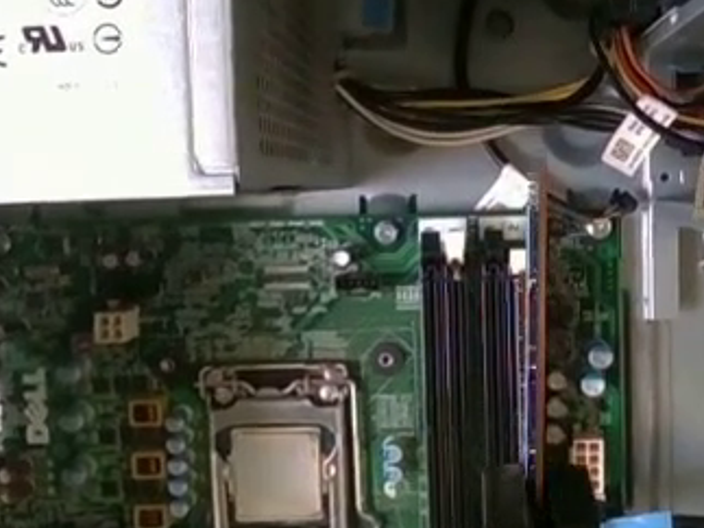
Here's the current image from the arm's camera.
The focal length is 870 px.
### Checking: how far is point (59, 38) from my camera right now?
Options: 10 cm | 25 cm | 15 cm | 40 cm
15 cm

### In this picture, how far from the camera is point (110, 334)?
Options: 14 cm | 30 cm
30 cm

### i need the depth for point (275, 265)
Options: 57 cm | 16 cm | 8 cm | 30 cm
30 cm

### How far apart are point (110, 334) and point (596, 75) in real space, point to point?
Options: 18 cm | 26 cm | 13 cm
18 cm

